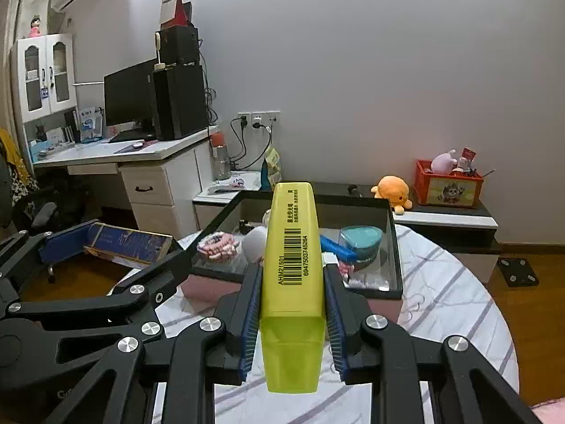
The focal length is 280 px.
Query: For my lab report, what is the width of the yellow plastic highlighter? Give it in m.
Result: 0.023 m
Query: Checking: how far is the yellow plastic highlighter at pixel x=292, y=321 from the black monitor at pixel x=128, y=87? Give it in m.
Result: 1.777 m
Query: Can you see whether the yellow plastic highlighter or the black monitor is farther from the camera?
Result: The black monitor
